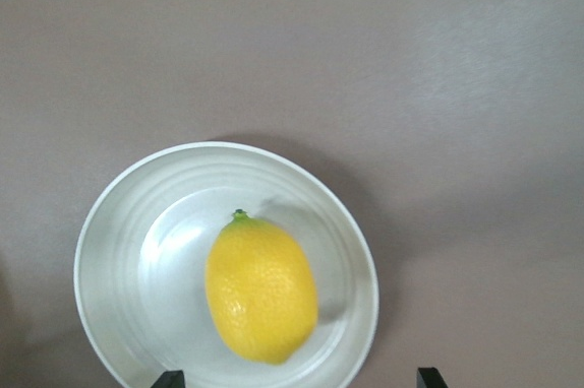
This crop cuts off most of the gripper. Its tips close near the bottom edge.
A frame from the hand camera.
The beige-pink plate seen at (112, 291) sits 0.18 metres from the gripper's fingertips.
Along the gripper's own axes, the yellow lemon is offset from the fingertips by 0.02 metres left, 0.03 metres up and 0.04 metres forward.
